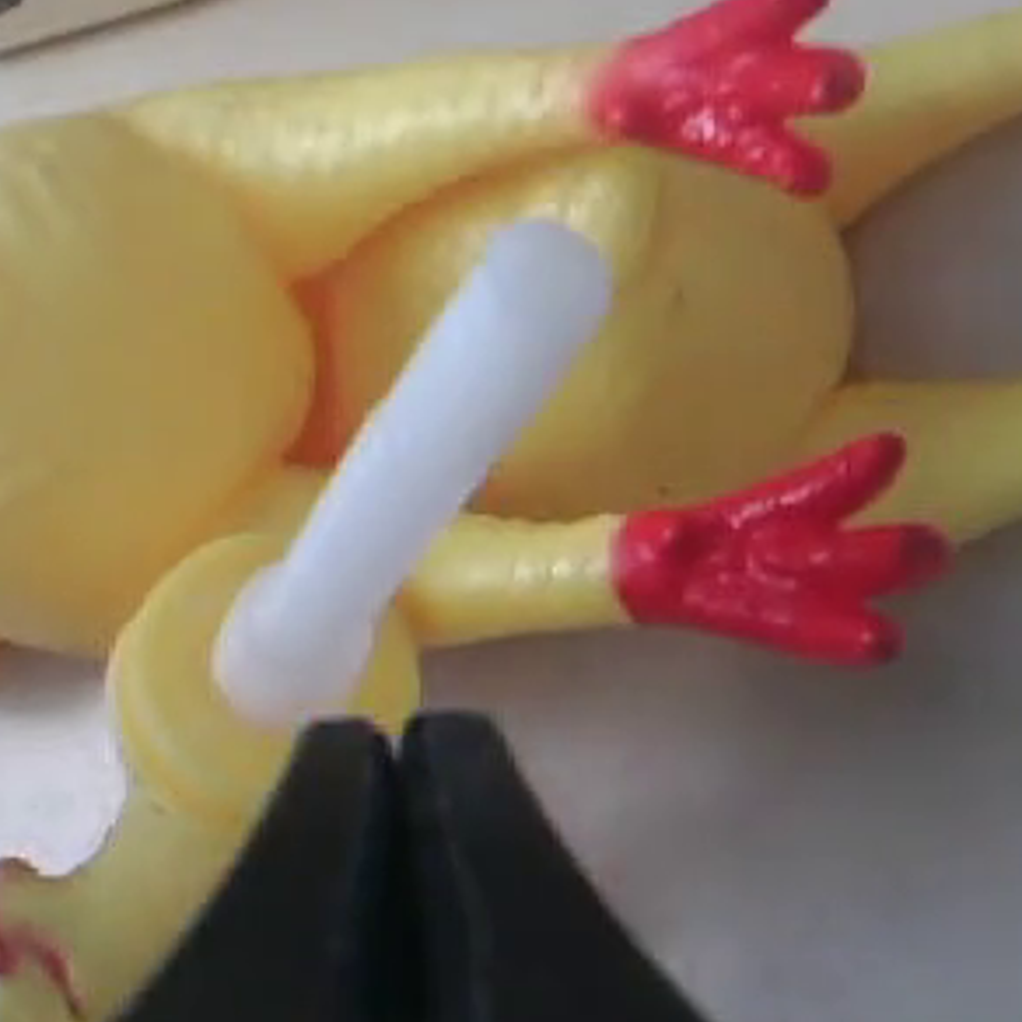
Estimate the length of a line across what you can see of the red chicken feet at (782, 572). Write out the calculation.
Real span ≈ 2.1 cm
Endpoints: (754, 487), (810, 657)
Span in the image = √((810 − 754)² + (657 − 487)²) = 179 px
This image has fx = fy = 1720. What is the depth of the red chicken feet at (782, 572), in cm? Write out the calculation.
Distance from the camera = focal length × real span ÷ span in the image = 1720 × 2.1 ÷ 179 = 20.2 cm
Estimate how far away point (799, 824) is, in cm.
27.8
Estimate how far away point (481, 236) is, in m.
0.25
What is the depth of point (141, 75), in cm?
42.4
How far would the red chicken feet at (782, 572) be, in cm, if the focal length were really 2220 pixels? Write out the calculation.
Distance from the camera = focal length × real span ÷ span in the image = 2220 × 2.1 ÷ 179 = 26.0 cm
